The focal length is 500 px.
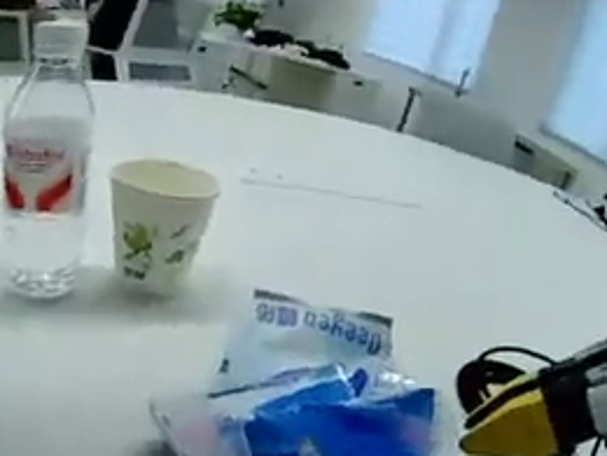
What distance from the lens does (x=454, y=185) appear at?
3.167 feet

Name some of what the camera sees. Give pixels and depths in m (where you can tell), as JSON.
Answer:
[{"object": "clear water bottle", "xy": [47, 162]}, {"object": "flatter pale blue packet", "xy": [302, 337], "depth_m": 0.312}, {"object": "paper cup", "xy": [162, 225], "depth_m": 0.300}]

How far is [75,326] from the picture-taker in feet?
0.904

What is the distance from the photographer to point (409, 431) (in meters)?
0.227

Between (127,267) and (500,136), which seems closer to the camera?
(127,267)

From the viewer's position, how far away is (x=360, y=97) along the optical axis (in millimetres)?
3579

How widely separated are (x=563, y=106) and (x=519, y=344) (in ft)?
9.226

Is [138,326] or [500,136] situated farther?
[500,136]

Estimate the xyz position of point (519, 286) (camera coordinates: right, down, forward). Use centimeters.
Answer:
(27.4, 6.1, 58.0)

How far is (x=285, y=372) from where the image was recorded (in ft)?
0.890

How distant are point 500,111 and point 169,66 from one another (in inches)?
82.83

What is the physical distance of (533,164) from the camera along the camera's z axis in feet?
7.917

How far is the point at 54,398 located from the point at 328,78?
348.4cm

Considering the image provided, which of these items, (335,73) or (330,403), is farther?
(335,73)

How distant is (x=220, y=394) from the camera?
0.222 metres

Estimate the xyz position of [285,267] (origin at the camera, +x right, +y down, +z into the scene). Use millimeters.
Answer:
(-15, 34, 425)

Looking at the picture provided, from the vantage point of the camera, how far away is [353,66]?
444.8 cm

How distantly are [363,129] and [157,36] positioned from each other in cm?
157.2
